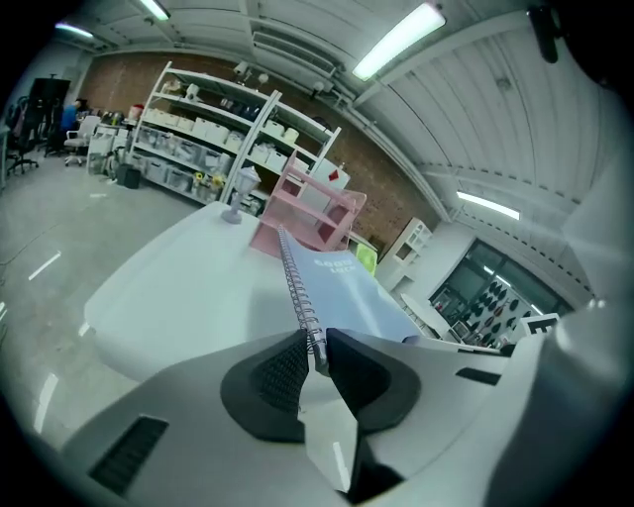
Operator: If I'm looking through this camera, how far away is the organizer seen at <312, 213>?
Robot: 0.40 m.
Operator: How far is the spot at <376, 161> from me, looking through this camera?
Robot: 2.62 m.
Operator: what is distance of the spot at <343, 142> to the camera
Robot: 2.36 m.
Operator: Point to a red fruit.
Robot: Not in this picture.
